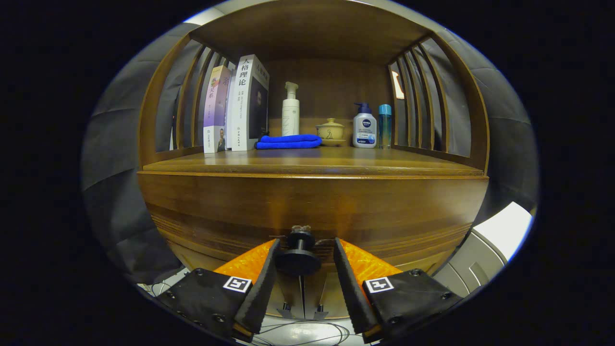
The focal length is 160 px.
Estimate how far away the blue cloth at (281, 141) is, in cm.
33.8
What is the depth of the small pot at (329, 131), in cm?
39.7
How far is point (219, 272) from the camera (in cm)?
7.1
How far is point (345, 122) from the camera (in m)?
0.448
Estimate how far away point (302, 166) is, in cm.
13.7
